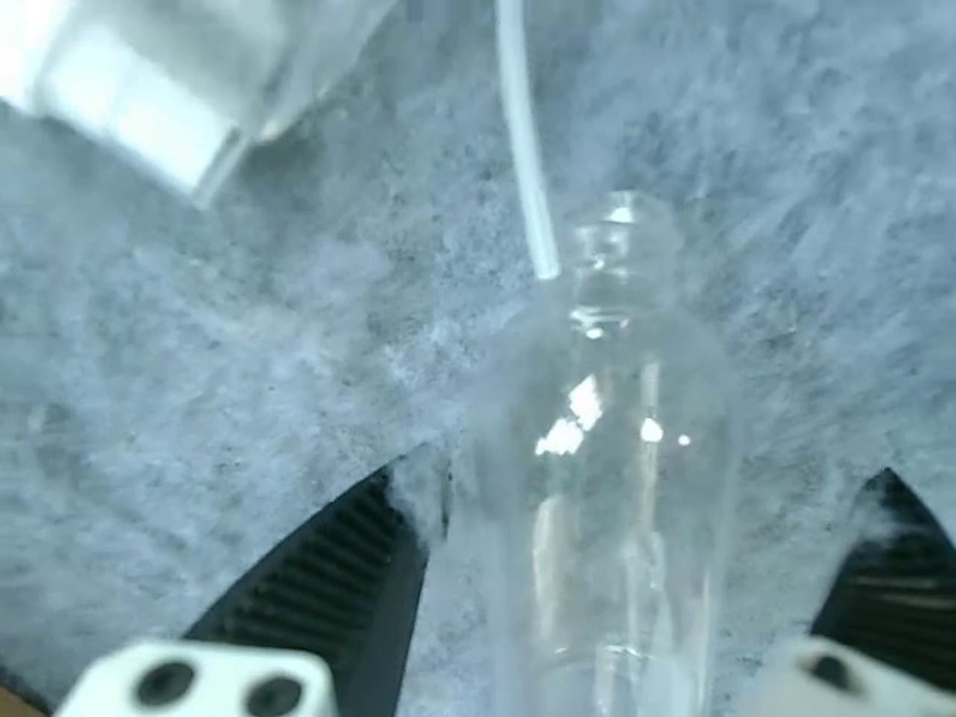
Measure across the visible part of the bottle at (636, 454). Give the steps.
Real size: about 5.2 cm
Opposite edges: (472, 454), (737, 454)
Size in the image = 737 - 472 = 265 px
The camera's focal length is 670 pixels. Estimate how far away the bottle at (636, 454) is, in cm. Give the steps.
Depth = focal length * real size / size in the image = 670 * 5.2 / 265 = 13.1 cm
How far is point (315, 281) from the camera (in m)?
0.12
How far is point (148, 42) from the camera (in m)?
0.09
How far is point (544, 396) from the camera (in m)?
0.12
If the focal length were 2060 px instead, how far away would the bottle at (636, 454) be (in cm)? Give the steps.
Depth = focal length * real size / size in the image = 2060 * 5.2 / 265 = 40.4 cm
